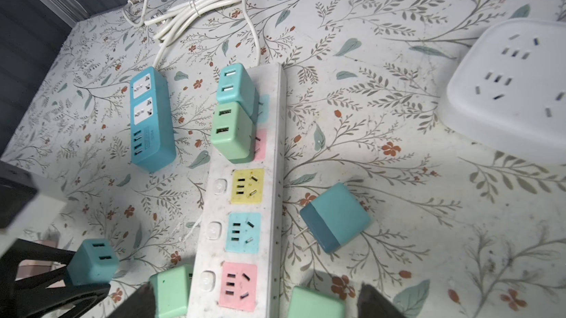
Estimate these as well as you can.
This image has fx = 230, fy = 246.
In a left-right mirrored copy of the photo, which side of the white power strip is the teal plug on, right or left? left
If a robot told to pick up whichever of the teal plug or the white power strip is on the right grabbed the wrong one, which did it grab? the white power strip
